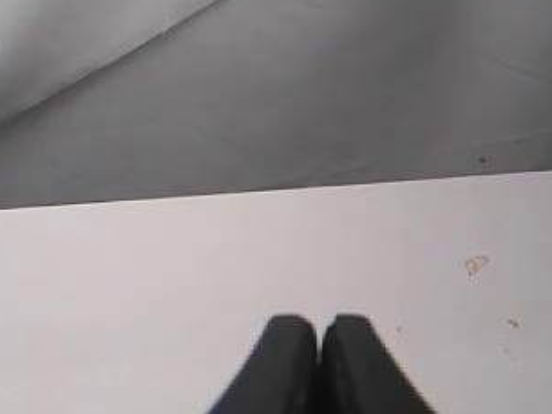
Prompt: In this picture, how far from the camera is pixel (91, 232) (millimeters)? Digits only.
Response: 659

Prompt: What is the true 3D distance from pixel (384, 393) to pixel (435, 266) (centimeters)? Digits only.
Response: 47.4

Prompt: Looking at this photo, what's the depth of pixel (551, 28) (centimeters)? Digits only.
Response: 85.8

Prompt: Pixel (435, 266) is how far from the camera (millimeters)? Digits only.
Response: 559

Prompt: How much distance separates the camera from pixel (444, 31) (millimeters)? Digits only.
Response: 866

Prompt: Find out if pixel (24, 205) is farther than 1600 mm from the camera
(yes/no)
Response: No.

